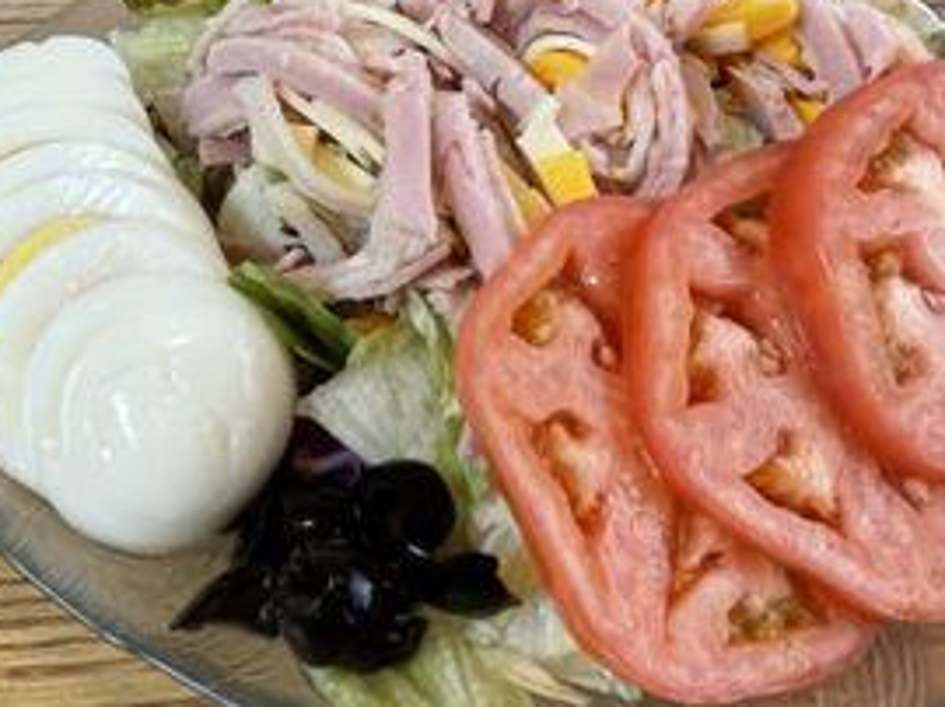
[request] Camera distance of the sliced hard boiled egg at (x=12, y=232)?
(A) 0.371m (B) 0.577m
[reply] A
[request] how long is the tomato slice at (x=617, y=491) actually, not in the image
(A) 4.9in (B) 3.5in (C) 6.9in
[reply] B
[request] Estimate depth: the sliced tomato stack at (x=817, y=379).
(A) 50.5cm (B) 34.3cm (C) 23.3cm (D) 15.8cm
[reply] B
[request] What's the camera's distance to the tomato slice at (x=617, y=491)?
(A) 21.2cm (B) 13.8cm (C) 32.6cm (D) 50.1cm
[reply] C
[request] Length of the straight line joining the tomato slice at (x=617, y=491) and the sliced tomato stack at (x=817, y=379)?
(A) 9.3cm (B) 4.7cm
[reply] B
